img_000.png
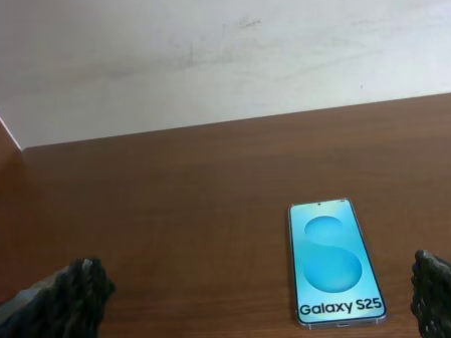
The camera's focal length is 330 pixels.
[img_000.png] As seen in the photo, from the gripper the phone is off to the right.
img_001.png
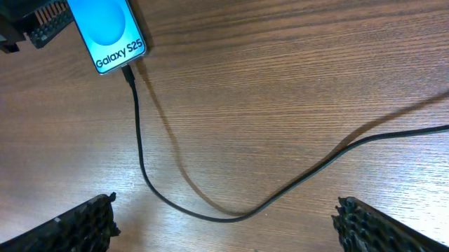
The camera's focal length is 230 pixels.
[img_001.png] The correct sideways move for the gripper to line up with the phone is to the left.
